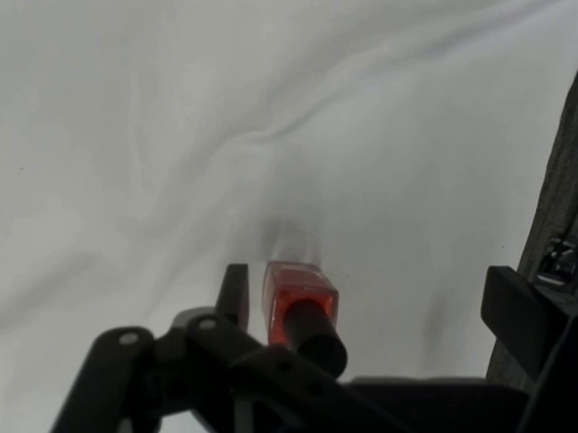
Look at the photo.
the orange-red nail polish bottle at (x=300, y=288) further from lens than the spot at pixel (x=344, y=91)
no
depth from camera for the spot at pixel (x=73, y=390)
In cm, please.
Somewhere near 9.0 cm.
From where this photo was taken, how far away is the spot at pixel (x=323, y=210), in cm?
The depth is 21.8 cm.
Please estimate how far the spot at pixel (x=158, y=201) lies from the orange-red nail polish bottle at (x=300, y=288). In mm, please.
Best guess: 81 mm.
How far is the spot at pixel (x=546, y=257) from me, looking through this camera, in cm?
104.5 cm.
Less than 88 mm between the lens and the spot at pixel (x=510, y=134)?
no
